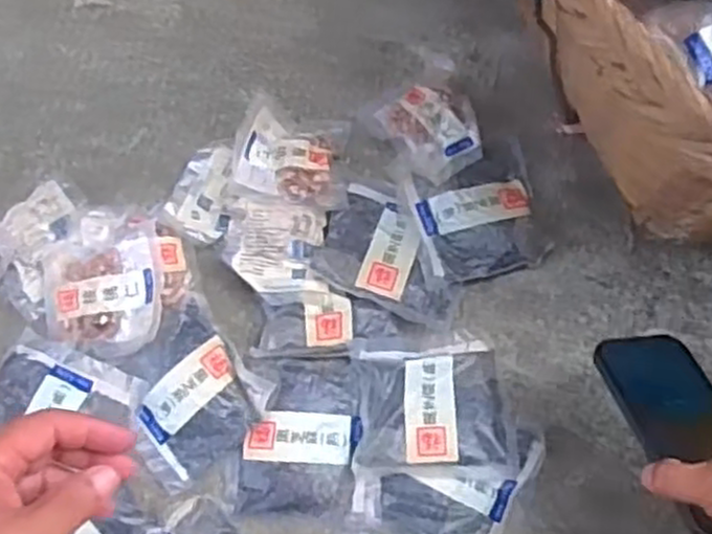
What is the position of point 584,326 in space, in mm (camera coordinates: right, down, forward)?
(219, 57, 769)

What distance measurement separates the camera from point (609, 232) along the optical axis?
0.794 meters

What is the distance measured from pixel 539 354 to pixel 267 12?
0.463 metres

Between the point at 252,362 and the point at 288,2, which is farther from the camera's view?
the point at 288,2

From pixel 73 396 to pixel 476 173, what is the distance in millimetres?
441

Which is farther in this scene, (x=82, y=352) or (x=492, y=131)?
(x=492, y=131)

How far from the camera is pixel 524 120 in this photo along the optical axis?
0.824 meters

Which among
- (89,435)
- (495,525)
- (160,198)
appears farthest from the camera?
(160,198)

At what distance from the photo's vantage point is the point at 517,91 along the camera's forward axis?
0.840m

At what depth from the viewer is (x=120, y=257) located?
75.7 centimetres

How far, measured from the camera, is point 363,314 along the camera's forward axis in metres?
0.737

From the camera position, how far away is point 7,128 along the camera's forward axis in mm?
823

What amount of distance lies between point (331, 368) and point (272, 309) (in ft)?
0.255

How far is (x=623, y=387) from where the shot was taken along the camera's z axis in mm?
611

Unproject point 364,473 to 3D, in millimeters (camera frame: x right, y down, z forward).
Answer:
(8, 183, 704)

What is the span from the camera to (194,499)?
2.320 feet

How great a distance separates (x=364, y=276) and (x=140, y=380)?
0.752 feet

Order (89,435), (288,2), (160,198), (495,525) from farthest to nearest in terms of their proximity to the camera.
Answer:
(288,2)
(160,198)
(495,525)
(89,435)

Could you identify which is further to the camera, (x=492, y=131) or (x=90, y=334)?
(x=492, y=131)

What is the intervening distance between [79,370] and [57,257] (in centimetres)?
11.4

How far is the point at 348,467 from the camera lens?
0.713 m

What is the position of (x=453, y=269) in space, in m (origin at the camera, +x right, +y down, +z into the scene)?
(0.093, 0.003, 0.756)

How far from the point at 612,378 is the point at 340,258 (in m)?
0.269
